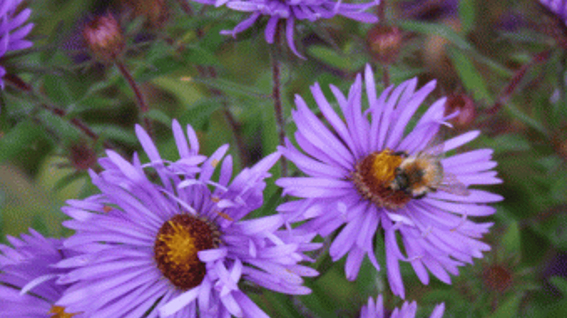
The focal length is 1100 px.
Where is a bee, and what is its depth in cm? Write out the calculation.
Pixel: (423, 174)
Edge pixels: (397, 169), (469, 191)
Span in pixels = √((469 − 397)² + (191 − 169)²) = 75 px
Actual span ≈ 1.2 cm
Distance = focal length × actual span ÷ span in pixels = 1100 × 1.2 ÷ 75 = 17.6 cm
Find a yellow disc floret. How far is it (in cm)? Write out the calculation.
Pixel: (184, 248)
Edge pixels: (174, 285), (193, 216)
Span in pixels = √((193 − 174)² + (285 − 216)²) = 72 px
Actual span ≈ 1.1 cm
Distance = focal length × actual span ÷ span in pixels = 1100 × 1.1 ÷ 72 = 16.8 cm
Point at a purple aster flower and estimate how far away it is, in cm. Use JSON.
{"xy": [179, 261], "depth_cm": 17.3}
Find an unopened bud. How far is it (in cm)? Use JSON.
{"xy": [104, 37], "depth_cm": 19.4}
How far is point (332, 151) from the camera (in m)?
0.177
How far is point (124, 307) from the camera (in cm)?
17.3
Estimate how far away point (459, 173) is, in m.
0.179
